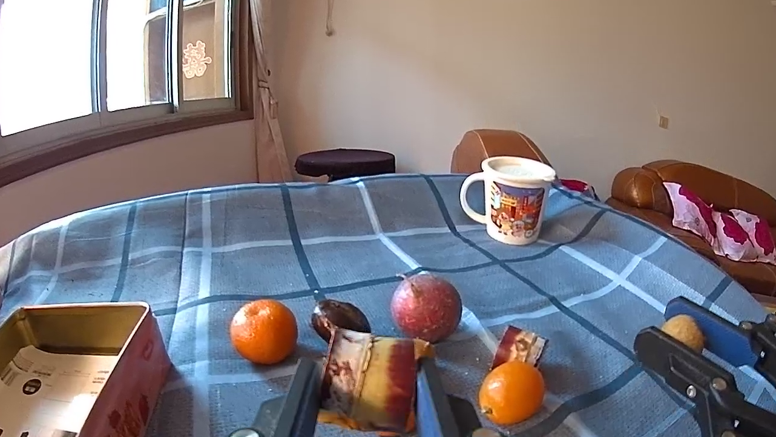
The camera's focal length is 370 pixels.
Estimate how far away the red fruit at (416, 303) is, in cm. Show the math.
Physical size ≈ 5.0 cm
Opposite edges: (391, 297), (460, 316)
Apparent size = sqrt((460 - 391)^2 + (316 - 297)^2) = 72 px
Distance from the camera = focal length * physical size / apparent size = 370 * 5.0 / 72 = 25.7 cm
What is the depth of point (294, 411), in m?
0.088
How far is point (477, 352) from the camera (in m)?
0.256
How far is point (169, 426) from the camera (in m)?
0.183
